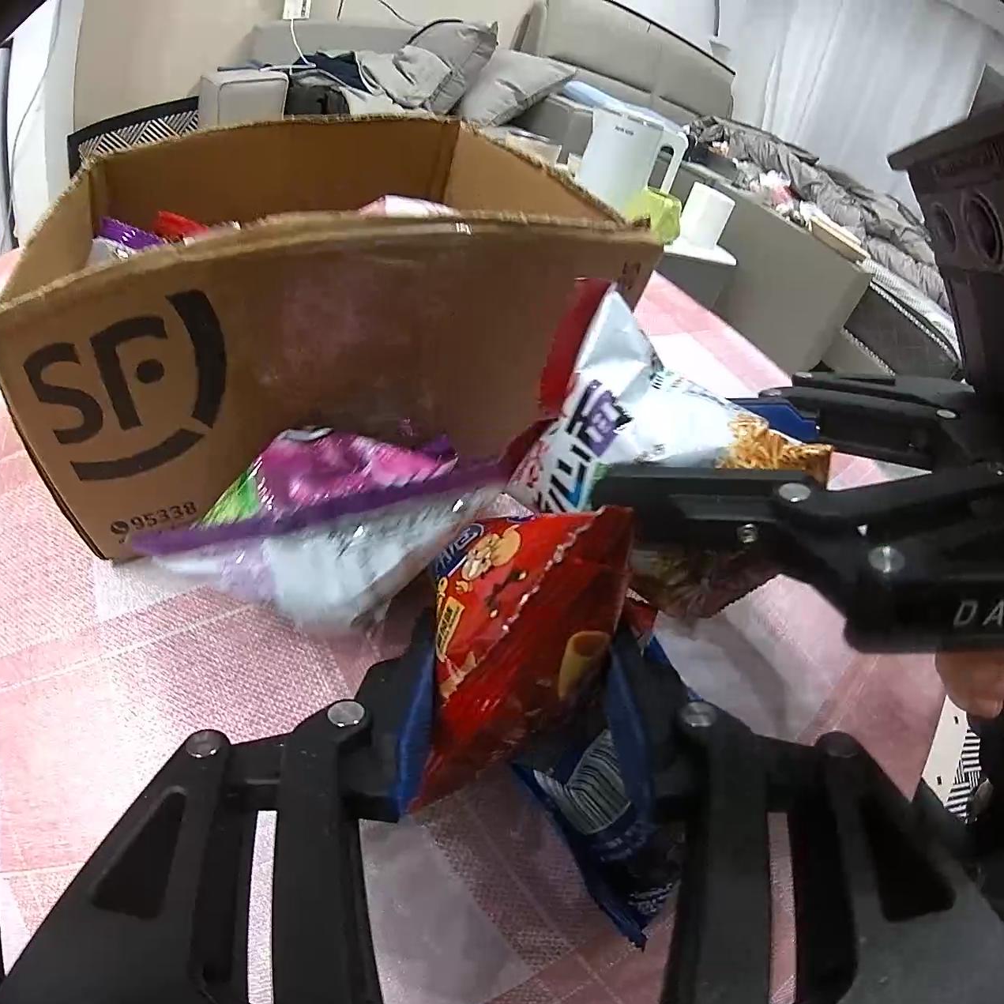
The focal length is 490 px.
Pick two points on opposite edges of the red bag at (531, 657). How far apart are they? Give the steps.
Real size ≈ 3.5 cm
Edges: (436, 651), (602, 662)
Apparent size = √((602 - 436)² + (662 - 651)²) = 166 px
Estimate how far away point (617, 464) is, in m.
0.12
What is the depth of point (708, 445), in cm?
10.6
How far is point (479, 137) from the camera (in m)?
0.20
